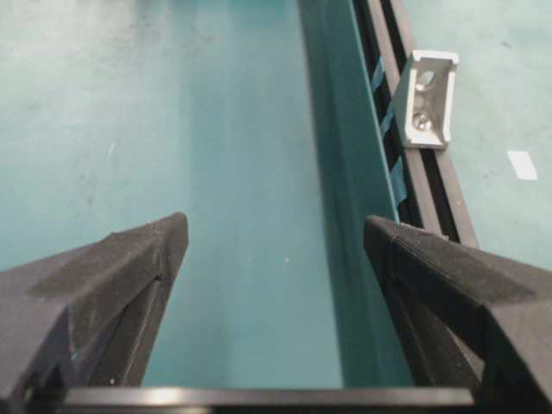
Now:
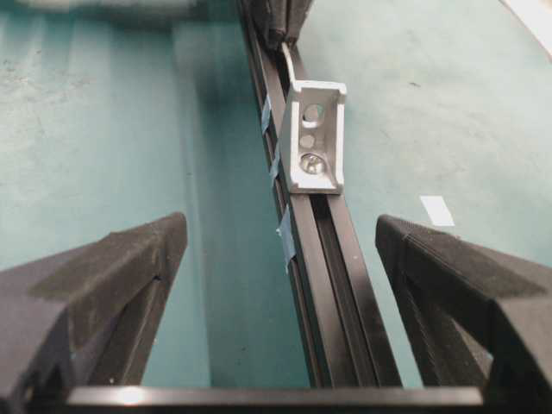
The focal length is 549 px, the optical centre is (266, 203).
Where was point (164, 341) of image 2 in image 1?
[294, 261]
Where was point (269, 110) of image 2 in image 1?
[382, 72]
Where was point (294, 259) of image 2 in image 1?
[405, 202]
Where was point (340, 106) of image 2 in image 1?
[451, 74]
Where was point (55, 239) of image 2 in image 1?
[202, 175]
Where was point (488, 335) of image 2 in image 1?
on the gripper
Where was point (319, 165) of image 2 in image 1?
[428, 123]
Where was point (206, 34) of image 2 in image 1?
out of view
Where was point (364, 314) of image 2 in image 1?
hidden
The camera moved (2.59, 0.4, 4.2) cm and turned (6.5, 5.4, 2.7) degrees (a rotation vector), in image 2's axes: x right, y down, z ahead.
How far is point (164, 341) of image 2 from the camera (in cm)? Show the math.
In image 1: (294, 261)
Lens distortion: small
Corrected for the turn = (294, 261) rotated by (-6.5, -5.4, -2.7) degrees = (246, 325)
Disparity in x = 246 - 164 = 82 px
Pixels from centre = 246 - 266 = -20 px
Depth = (focal length * move right - pixels from centre * move ahead) / disparity = (549 * 2.59 - (-20) * 4.2) / 82 = (1421.91 - (-84)) / 82 = 1505.91 / 82 = 18.4 cm
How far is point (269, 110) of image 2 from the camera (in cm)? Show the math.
In image 1: (382, 72)
Lens distortion: small
Corrected for the turn = (382, 72) rotated by (-6.5, -5.4, -2.7) degrees = (322, 134)
Disparity in x = 322 - 269 = 53 px
Pixels from centre = 322 - 266 = 56 px
Depth = (focal length * move right - pixels from centre * move ahead) / disparity = (549 * 2.59 - 56 * 4.2) / 53 = (1421.91 - 235.2) / 53 = 1186.71 / 53 = 22.4 cm
